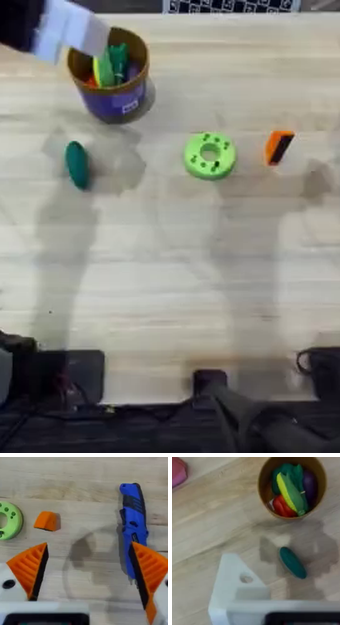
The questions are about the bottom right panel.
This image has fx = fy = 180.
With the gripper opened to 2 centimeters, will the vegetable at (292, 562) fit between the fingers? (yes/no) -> no
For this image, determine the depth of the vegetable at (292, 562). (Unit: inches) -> roughly 16.2 inches
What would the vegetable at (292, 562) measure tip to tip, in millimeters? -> roughly 90 millimeters
